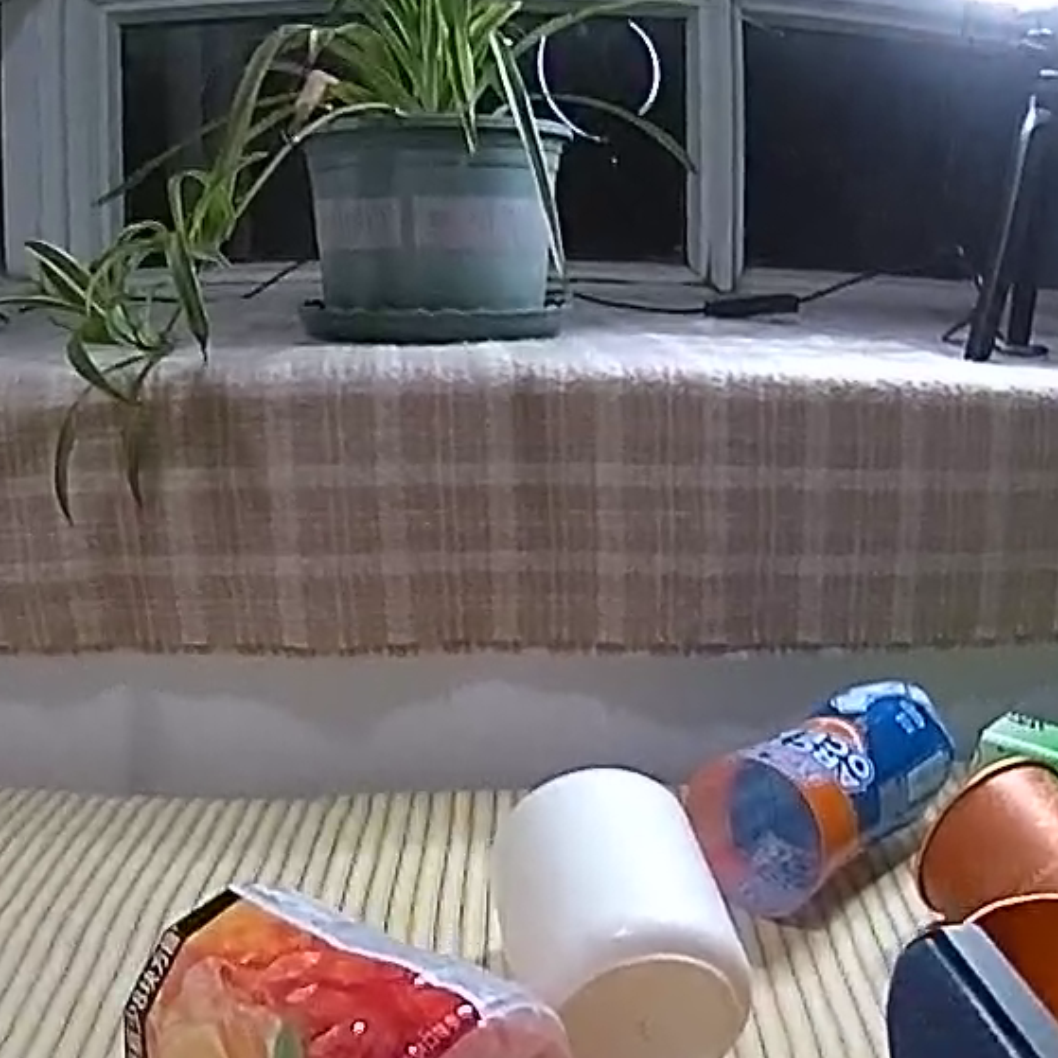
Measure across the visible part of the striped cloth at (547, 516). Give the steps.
Real size ≈ 13.8 cm
Edge pixels: (547, 344), (548, 650)
Size in the image = √((548 - 547)² + (650 - 344)²) = 306 px
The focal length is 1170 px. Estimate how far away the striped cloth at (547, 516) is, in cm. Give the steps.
Distance = focal length · real size / size in the image = 1170 · 13.8 / 306 = 52.8 cm
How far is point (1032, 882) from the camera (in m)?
0.342
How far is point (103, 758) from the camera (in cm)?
55.7
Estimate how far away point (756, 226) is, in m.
1.201
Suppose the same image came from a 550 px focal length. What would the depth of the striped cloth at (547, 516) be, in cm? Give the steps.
Distance = focal length · real size / size in the image = 550 · 13.8 / 306 = 24.8 cm
